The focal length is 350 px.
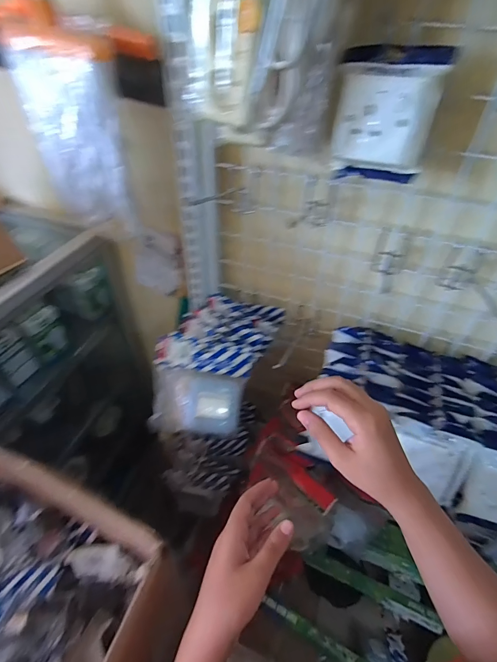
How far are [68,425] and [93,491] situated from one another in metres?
0.226

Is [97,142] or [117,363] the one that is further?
[117,363]

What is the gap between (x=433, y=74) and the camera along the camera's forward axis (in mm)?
361

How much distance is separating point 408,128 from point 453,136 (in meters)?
0.088

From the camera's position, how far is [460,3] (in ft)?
1.195

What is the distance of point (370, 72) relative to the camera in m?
0.380

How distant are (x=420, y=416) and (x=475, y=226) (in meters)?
0.291

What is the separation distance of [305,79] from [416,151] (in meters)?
0.152

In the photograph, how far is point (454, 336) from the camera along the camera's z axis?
2.082 ft

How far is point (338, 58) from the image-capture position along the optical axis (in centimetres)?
37.3

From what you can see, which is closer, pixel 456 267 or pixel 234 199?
pixel 456 267

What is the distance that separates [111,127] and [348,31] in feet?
1.031

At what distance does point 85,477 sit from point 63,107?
988mm

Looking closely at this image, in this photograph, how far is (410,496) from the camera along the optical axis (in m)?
0.292

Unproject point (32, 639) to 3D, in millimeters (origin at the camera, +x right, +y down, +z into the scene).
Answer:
(-241, 345, 387)

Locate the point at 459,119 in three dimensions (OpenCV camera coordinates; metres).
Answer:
(0.257, -0.258, 0.419)

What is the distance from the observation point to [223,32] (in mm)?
330

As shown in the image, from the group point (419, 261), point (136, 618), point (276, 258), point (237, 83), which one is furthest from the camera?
point (276, 258)

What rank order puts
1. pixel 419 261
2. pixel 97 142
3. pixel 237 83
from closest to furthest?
pixel 237 83 → pixel 97 142 → pixel 419 261

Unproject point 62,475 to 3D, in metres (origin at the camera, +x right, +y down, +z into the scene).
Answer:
(-0.540, 0.418, 1.004)

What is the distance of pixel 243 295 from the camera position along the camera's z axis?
72.3 centimetres

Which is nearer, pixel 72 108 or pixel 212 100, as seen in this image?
pixel 212 100

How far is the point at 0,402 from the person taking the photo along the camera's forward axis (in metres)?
0.672
